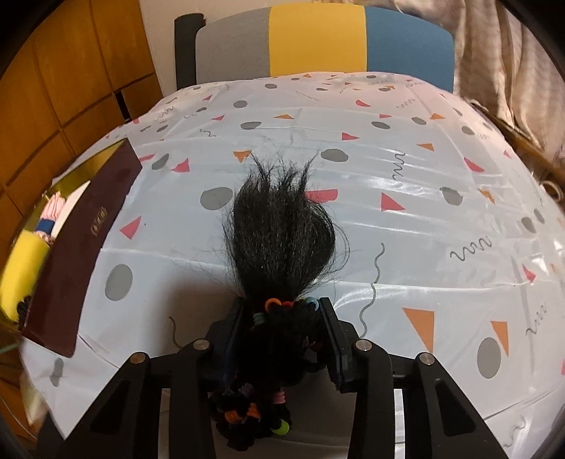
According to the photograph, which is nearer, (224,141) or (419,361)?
(419,361)

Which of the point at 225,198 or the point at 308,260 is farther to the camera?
the point at 225,198

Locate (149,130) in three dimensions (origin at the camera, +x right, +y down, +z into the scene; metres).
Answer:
(-0.300, -0.265, 0.377)

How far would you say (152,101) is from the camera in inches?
39.21

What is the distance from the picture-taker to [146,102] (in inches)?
37.41

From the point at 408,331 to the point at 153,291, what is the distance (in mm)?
173

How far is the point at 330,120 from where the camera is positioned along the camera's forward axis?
286mm

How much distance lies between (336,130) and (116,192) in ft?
0.967

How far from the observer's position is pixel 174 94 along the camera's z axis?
64.2 centimetres

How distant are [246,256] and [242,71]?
0.957 m

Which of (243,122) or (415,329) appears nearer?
(415,329)

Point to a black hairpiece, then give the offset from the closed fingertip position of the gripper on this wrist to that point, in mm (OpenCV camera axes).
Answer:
(279, 230), offset (-2, -45, -17)

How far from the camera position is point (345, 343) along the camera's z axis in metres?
0.076

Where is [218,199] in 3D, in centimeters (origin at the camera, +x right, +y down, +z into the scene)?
(-5.7, -4.2, 18.7)

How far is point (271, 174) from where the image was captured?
20.0 cm

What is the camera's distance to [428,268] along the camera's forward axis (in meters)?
0.134

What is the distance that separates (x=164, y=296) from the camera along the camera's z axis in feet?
0.431

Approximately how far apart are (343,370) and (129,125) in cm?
74.1
